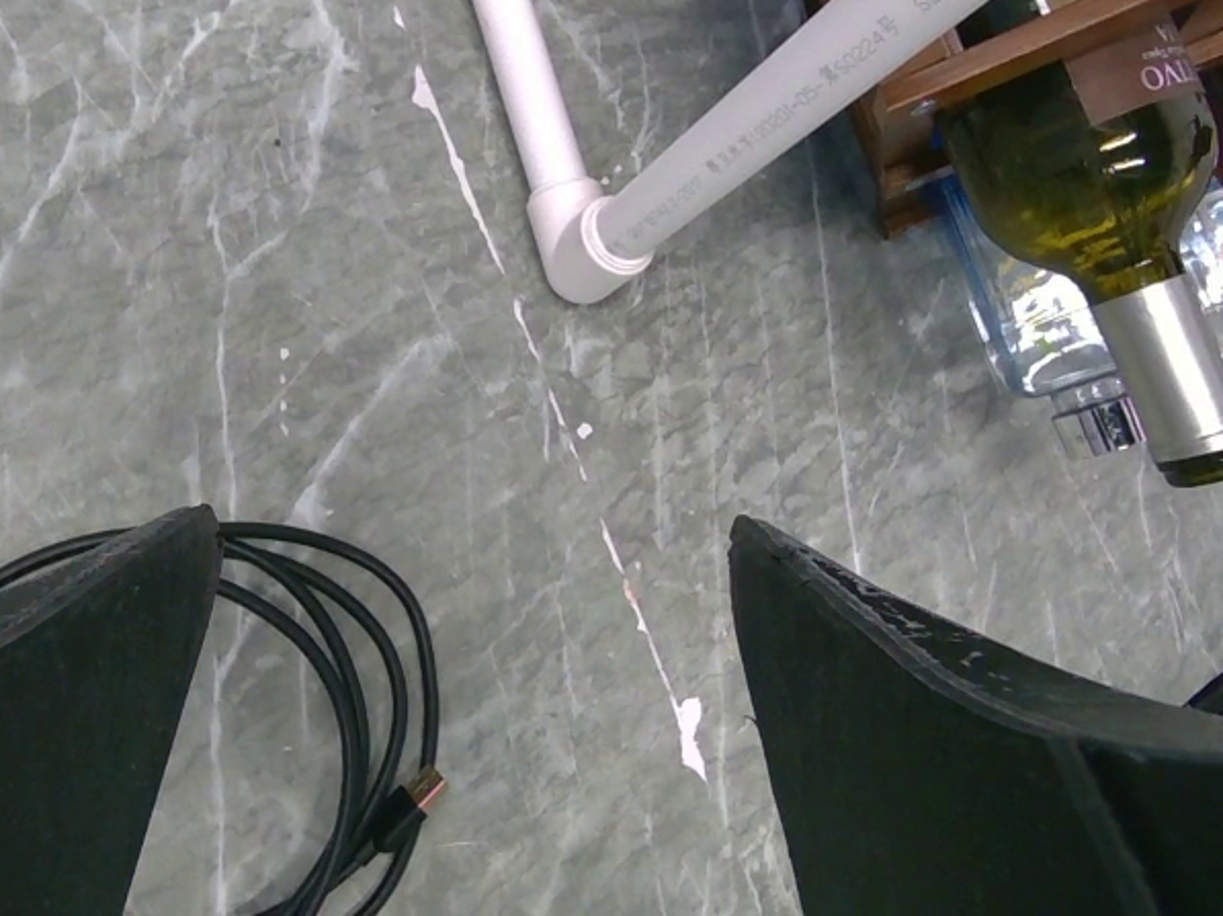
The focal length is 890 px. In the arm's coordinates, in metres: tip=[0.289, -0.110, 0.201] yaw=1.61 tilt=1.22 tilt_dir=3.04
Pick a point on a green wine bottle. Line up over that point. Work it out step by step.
Green wine bottle: pixel (1080, 146)
Where the gripper would land: (302, 621)
Offset right in the picture ≈ 0.208 m
Offset up in the picture ≈ 0.144 m
Picture right, in the arm's axes = (cos(yaw), sin(yaw)) = (cos(1.61), sin(1.61)) = (-0.039, 0.999)
Picture up, in the arm's axes = (-sin(yaw), cos(yaw)) = (-0.999, -0.039)
Move = offset right × picture right + offset up × picture up = 0.208 × (-0.039, 0.999) + 0.144 × (-0.999, -0.039) = (-0.152, 0.202) m
New position = tip + move = (0.289, -0.110) + (-0.152, 0.202) = (0.137, 0.092) m
Length of the move = √((-0.152)² + 0.202²) = 0.253 m
Lined up before the move (within 0.02 m)? 0.253 ≥ 0.02, so no
